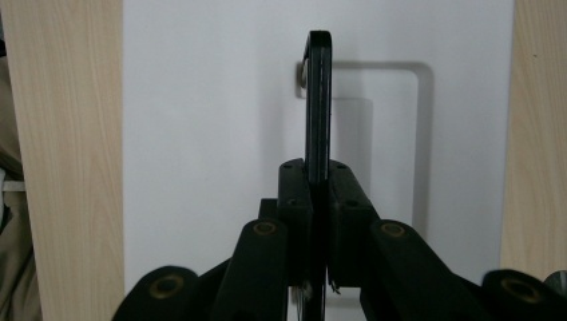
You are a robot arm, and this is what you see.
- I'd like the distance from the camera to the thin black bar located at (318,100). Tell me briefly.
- 8.5 cm or so.
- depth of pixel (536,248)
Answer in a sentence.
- I'd estimate 28.9 cm.
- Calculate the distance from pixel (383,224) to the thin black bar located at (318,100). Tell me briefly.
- Straight line: 3.9 cm.
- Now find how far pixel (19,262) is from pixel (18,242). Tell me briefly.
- About 2.6 cm, straight-line.
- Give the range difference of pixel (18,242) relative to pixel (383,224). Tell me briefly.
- Looks like 27.8 cm.
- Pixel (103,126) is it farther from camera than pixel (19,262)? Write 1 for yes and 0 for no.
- 0
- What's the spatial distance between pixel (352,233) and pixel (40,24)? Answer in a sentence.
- I'd say 35.8 cm.
